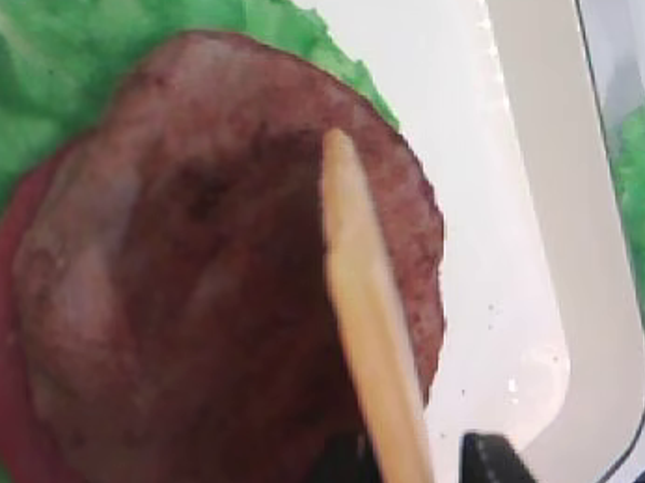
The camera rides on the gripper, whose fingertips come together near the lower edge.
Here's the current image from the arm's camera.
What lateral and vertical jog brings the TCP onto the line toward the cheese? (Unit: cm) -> 0.5 cm to the left and 1.7 cm up
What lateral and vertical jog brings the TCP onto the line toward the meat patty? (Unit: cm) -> 3.2 cm to the left and 0.3 cm up
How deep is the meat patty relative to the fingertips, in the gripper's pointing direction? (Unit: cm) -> Roughly 2.7 cm
